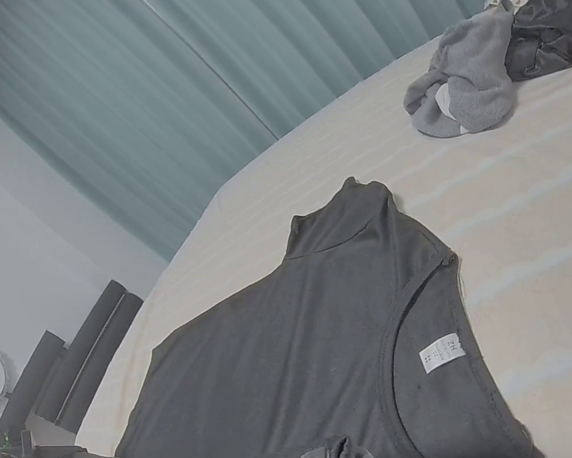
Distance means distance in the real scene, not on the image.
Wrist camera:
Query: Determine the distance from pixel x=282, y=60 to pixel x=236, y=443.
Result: 168.1 cm
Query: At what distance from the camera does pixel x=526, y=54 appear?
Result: 33.9 cm
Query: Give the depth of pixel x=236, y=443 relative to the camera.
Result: 24.1 cm
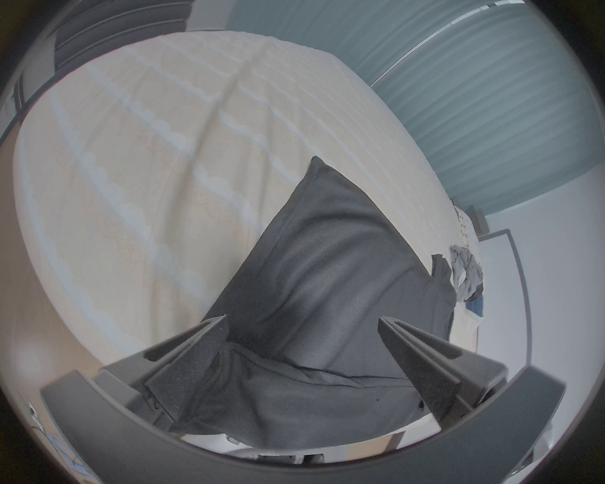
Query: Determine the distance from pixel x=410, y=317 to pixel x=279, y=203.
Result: 28.1 cm
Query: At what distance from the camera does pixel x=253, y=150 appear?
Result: 16.8 cm
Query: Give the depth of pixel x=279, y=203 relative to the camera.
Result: 17.1 cm
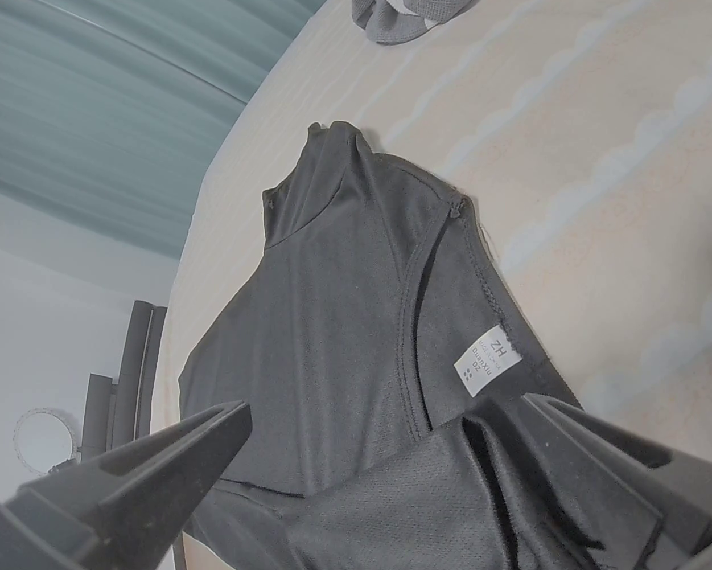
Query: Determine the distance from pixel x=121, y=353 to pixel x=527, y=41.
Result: 268.2 cm
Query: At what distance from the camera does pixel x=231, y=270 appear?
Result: 48.4 cm
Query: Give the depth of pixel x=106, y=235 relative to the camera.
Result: 203.8 cm
